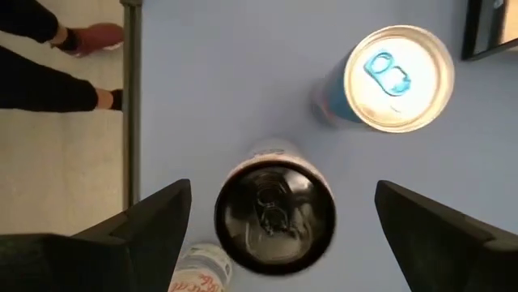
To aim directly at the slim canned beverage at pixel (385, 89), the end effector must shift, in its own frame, up.
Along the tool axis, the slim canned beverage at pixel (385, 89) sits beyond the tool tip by 2.8 centimetres.
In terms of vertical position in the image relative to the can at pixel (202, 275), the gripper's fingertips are further up.
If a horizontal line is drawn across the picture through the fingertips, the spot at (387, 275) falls below it.
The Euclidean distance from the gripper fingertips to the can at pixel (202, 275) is 15.7 centimetres.
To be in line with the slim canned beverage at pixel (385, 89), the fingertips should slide 4.7 centimetres right.
